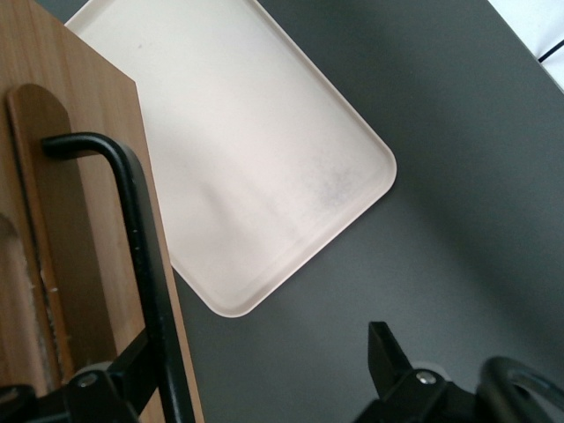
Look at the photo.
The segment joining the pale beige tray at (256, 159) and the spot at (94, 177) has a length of 24 cm.
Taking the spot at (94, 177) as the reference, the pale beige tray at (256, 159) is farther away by 23 cm.
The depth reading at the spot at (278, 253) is 39 cm.
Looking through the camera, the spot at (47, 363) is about 12 cm away.
